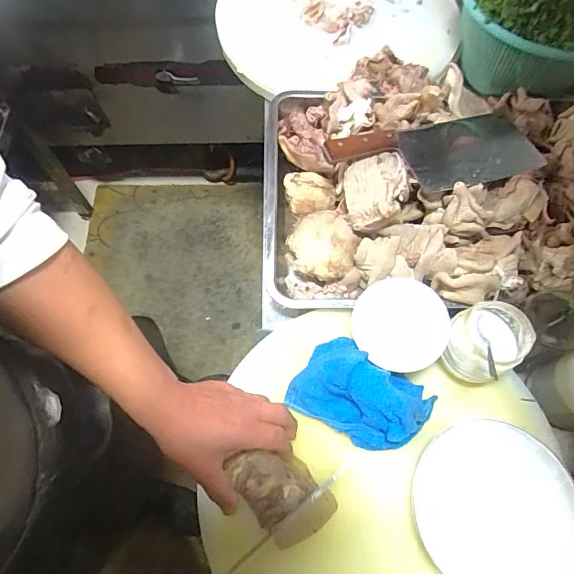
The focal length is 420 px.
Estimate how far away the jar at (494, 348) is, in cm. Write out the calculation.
Edge pixels: (448, 342), (535, 341)
Actual size ≈ 10.2 cm
Size in pixels = √((535 − 448)² + (342 − 341)²) = 87 px
Depth = focal length × actual size ÷ size in pixels = 420 × 10.2 ÷ 87 = 49.2 cm
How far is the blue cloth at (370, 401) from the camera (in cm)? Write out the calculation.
Edge pixels: (308, 361), (417, 433)
Actual size ≈ 15.2 cm
Size in pixels = √((417 − 308)² + (433 − 361)²) = 131 px
Depth = focal length × actual size ÷ size in pixels = 420 × 15.2 ÷ 131 = 48.7 cm
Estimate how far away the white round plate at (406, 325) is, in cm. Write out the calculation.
Edge pixels: (350, 325), (450, 325)
Actual size ≈ 11.8 cm
Size in pixels = 450 − 350 = 100 px
Depth = focal length × actual size ÷ size in pixels = 420 × 11.8 ÷ 100 = 49.6 cm
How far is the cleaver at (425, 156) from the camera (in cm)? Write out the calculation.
Edge pixels: (334, 162), (524, 134)
Actual size ≈ 26.9 cm
Size in pixels = √((524 − 334)² + (162 − 134)²) = 192 px
Depth = focal length × actual size ÷ size in pixels = 420 × 26.9 ÷ 192 = 58.8 cm
